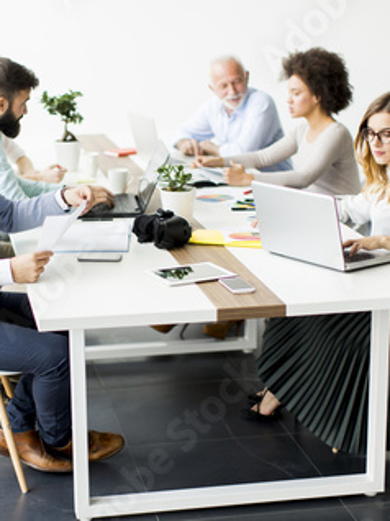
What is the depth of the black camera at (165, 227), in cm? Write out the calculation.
Opposite edges: (134, 220), (190, 237)
Physical size ≈ 21.3 cm
Size in the image = √((190 - 134)² + (237 - 220)²) = 59 px
Focal length ≈ 940 px
Distance = focal length · physical size / size in the image = 940 · 21.3 / 59 = 339.4 cm
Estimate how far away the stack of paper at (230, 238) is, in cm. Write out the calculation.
Opposite edges: (190, 236), (260, 240)
Physical size ≈ 25.7 cm
Size in the image = √((260 - 190)² + (240 - 236)²) = 70 px
Distance = focal length · physical size / size in the image = 940 · 25.7 / 70 = 345.1 cm
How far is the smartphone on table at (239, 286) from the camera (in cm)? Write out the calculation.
Opposite edges: (217, 280), (255, 290)
Physical size ≈ 12.0 cm
Size in the image = √((255 - 217)² + (290 - 280)²) = 39 px
Distance = focal length · physical size / size in the image = 940 · 12.0 / 39 = 289.2 cm
